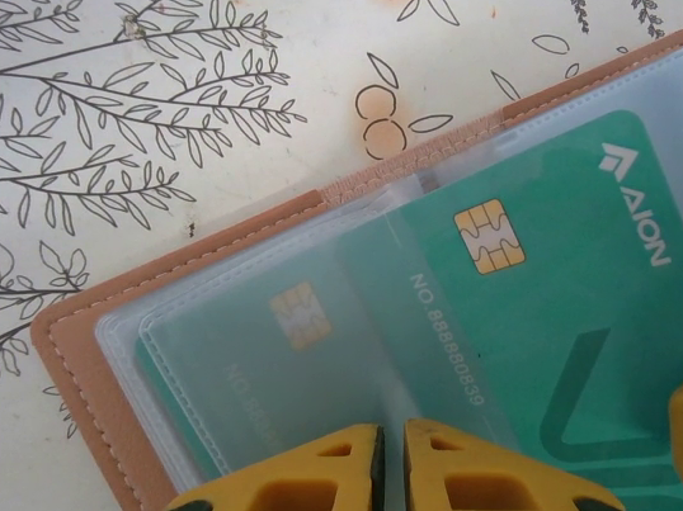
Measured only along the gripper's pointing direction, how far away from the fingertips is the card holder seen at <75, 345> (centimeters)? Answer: 0.7
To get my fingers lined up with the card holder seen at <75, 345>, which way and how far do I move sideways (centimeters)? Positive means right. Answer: -5.9
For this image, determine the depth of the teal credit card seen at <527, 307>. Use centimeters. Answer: 7.7
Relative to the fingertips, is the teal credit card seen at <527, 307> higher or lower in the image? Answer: higher
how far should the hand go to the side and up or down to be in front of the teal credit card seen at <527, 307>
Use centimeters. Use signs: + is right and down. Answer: [2.1, -3.2]
